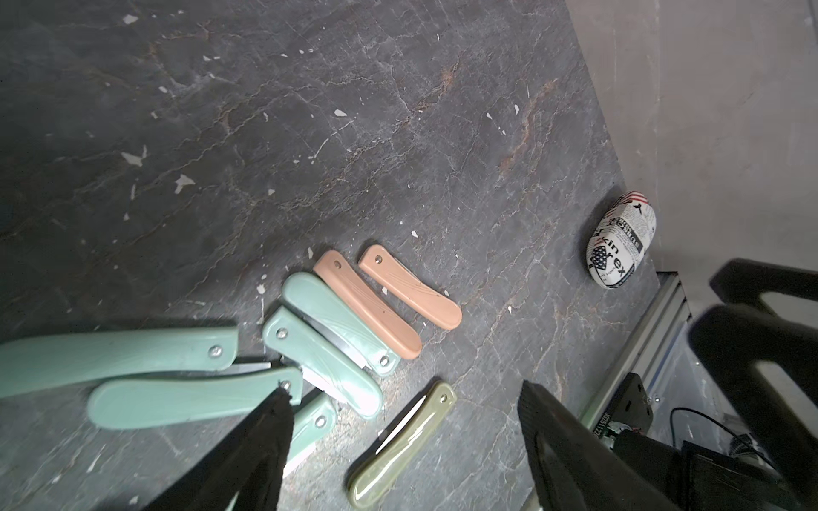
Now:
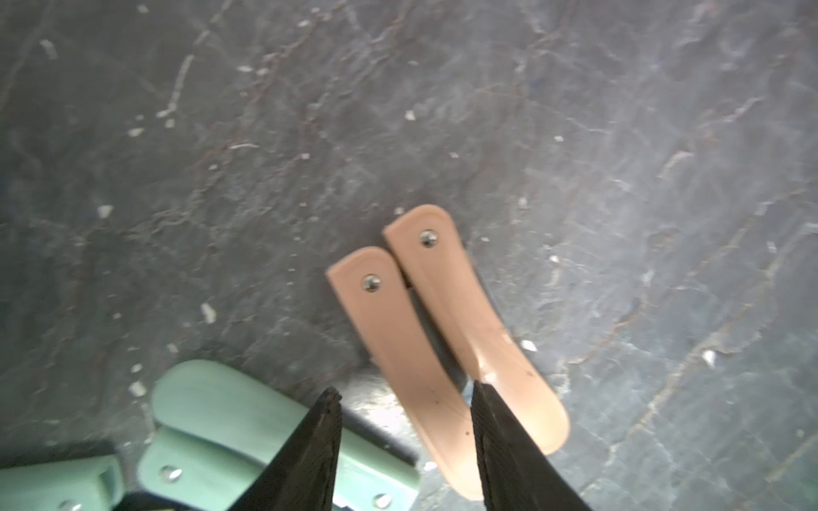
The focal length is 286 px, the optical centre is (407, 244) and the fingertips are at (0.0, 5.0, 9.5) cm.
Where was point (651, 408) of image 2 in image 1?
[491, 330]
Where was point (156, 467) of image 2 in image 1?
[276, 329]
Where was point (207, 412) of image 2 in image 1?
[308, 299]
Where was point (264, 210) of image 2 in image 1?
[346, 209]
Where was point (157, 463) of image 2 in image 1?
[277, 326]
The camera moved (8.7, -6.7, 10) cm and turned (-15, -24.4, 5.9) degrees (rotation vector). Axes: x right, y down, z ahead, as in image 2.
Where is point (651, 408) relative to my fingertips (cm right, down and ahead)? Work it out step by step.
Match in image 1: (491, 330)
Lens distortion: small
With the camera's turn undone = (491, 330) rotated by (15, 24.4, -5.9) degrees = (653, 245)
Shift in y = 245 - 408 = -163 px
Pixels from centre = 245 - 244 = 1 px
Depth = (focal length * move down - pixels from centre * move ahead) / shift = (286 * (-6.7) - 1 * 10) / (-163) = (-1916.2 - 10) / (-163) = -1926.2 / (-163) = 11.8 cm
Right of the camera ~ 10.0 cm
Down from the camera ~ 6.4 cm
From the fingertips = (right, down, depth) - fingertips = (10.0, 6.4, 11.8) - (0.0, 5.0, 9.5) = (10.0, 1.4, 2.3) cm
Between the fingers? no
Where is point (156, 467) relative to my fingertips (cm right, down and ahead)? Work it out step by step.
Match in image 1: (276, 329)
Lens distortion: small
With the camera's turn undone = (276, 329) rotated by (15, 24.4, -5.9) degrees = (413, 252)
Shift in x = 413 - 156 = 257 px
Pixels from centre = 413 - 407 = 6 px
Depth = (focal length * move right - pixels from centre * move ahead) / shift = (286 * 8.7 - 6 * 10) / 257 = (2488.2 - 60) / 257 = 2428.2 / 257 = 9.4 cm
Right of the camera ~ -8.2 cm
Down from the camera ~ 6.9 cm
From the fingertips = (right, down, depth) - fingertips = (-8.2, 6.9, 9.4) - (0.0, 5.0, 9.5) = (-8.2, 1.9, -0.1) cm
Between the fingers? no
